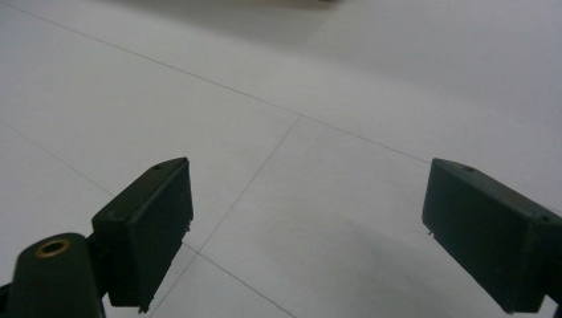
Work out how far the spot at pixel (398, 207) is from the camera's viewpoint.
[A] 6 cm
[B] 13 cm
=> [B] 13 cm
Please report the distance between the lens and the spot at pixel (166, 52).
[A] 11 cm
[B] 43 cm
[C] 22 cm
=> [C] 22 cm
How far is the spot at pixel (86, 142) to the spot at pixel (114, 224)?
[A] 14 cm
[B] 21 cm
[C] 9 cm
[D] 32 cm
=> [A] 14 cm
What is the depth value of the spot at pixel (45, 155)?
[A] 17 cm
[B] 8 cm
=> [A] 17 cm
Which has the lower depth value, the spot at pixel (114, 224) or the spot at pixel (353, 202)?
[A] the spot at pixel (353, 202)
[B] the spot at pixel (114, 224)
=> [B] the spot at pixel (114, 224)
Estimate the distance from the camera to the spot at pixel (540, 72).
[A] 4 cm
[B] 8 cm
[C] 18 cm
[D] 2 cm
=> [C] 18 cm
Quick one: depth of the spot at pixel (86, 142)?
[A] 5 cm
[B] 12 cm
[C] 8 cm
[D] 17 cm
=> [D] 17 cm
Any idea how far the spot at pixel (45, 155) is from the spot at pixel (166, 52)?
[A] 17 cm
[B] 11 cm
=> [B] 11 cm
